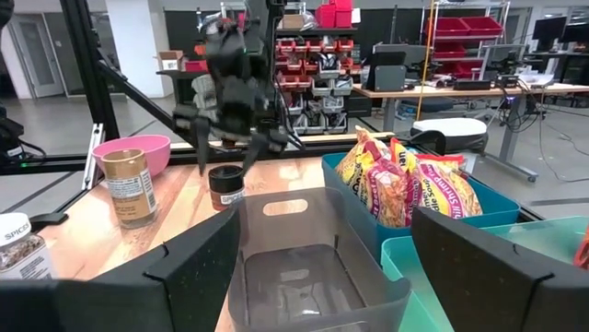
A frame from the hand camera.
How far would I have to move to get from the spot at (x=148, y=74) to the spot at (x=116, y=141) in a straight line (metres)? about 5.14 m
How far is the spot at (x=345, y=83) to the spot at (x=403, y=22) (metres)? about 3.38 m
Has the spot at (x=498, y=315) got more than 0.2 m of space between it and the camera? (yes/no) no
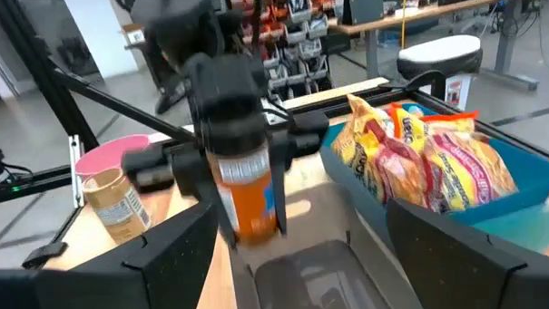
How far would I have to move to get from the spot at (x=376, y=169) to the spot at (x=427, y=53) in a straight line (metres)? about 1.83 m
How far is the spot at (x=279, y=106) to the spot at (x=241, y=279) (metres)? about 0.44 m
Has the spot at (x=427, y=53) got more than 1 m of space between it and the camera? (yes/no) yes
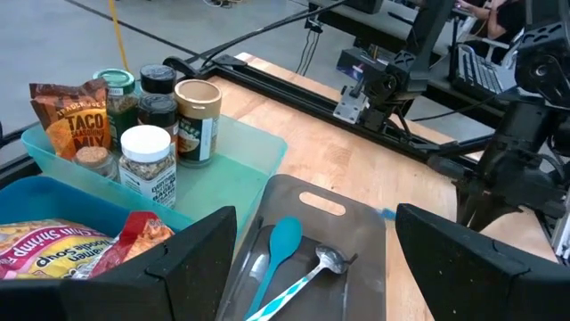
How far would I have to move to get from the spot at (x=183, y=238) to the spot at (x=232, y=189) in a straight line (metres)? about 0.34 m
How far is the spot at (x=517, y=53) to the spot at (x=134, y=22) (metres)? about 3.40 m
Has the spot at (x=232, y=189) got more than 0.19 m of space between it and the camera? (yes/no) yes
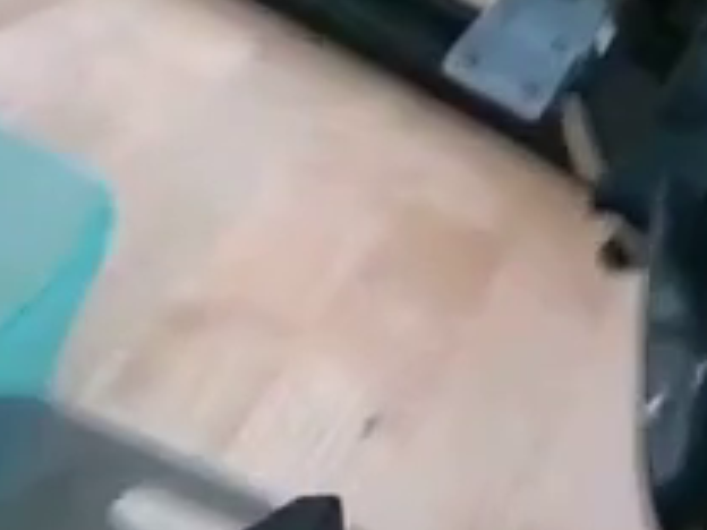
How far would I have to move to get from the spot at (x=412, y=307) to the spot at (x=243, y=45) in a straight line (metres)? about 0.16 m
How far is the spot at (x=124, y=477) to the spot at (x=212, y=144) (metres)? about 0.23 m
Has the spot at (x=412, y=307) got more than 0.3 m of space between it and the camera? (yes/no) yes
